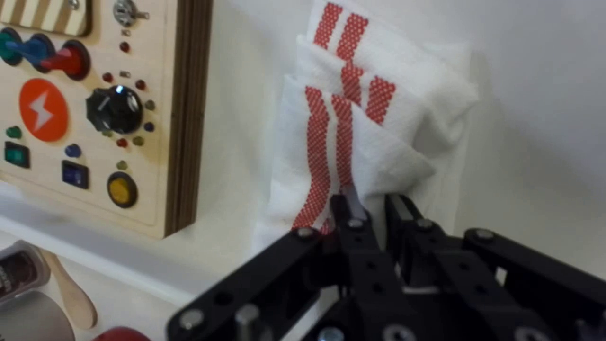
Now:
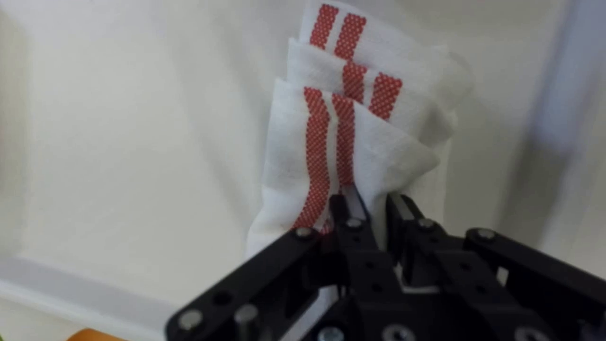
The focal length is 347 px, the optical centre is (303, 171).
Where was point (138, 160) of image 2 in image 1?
hidden
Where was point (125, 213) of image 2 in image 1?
hidden
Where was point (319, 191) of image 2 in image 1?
moved
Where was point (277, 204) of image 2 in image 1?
moved
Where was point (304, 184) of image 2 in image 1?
moved
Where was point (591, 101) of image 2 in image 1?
out of view
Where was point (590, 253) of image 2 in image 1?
out of view
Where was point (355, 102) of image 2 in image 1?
moved
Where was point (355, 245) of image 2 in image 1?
on the gripper
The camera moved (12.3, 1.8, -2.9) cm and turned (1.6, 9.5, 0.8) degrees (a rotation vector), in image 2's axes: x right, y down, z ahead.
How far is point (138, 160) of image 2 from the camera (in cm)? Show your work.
Match in image 1: hidden, so can't triangulate
Depth ~ 21.9 cm
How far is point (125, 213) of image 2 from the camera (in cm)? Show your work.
Match in image 1: hidden, so can't triangulate
Depth ~ 22.8 cm
